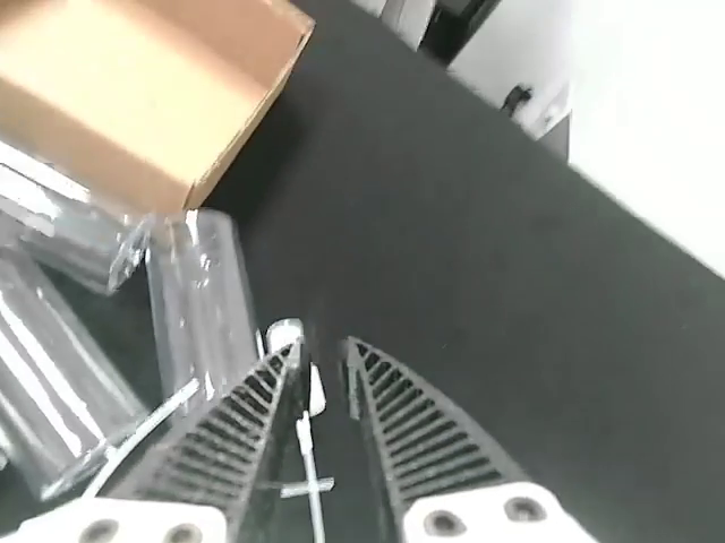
What's the z-distance of the surface at 181,317 from the camera? Roughly is fine.

0.23 m

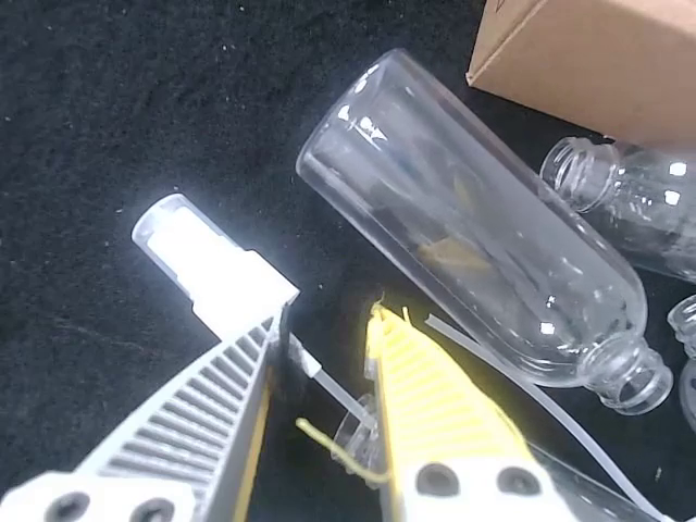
What's the z-distance of the surface at 216,210 from the camera? Roughly is fine.

0.15 m

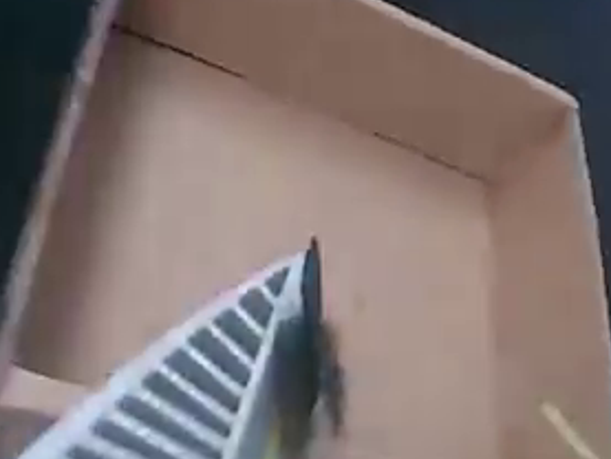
What's the z-distance of the surface at 501,290 from the camera? Roughly is fine.

0.35 m

